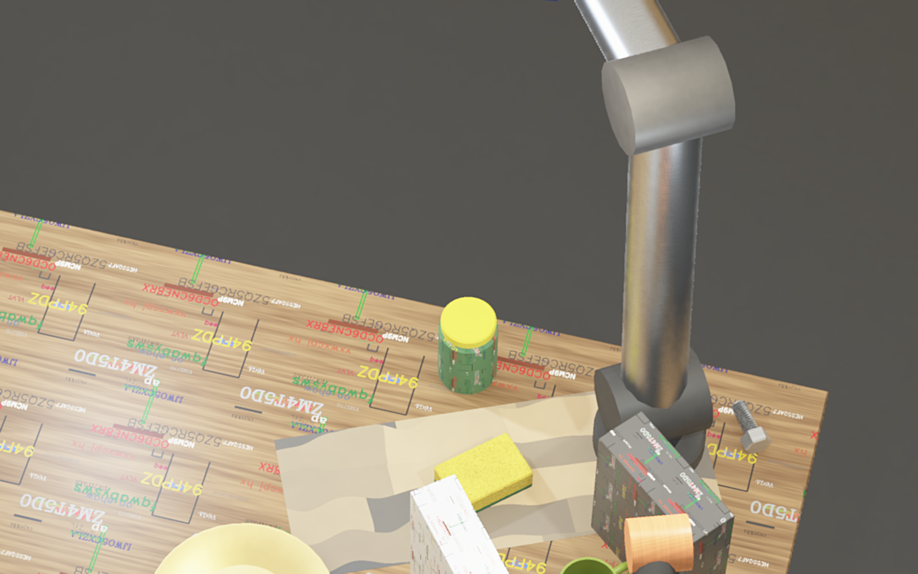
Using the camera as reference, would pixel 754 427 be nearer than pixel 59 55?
Yes

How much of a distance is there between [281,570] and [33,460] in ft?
1.152

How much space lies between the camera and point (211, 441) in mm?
4282

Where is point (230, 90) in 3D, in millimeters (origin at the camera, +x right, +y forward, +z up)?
(-365, 5474, 315)

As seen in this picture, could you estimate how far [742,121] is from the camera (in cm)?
545.2

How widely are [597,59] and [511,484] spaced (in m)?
1.445

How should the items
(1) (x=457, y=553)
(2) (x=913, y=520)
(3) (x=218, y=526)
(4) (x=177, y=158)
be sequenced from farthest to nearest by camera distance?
(4) (x=177, y=158) > (2) (x=913, y=520) > (3) (x=218, y=526) > (1) (x=457, y=553)

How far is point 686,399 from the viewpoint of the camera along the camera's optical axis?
4158 millimetres

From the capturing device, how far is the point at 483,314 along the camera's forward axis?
13.932 ft

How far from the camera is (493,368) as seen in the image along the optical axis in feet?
14.108

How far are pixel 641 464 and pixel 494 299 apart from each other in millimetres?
1258

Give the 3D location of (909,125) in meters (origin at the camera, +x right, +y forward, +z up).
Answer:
(0.718, 5.452, 0.258)

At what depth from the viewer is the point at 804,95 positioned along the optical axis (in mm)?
5482

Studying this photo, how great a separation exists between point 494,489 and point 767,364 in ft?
3.557

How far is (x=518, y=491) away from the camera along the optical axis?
167.06 inches

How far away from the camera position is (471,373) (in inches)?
168.38

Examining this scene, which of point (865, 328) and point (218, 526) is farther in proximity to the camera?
point (865, 328)

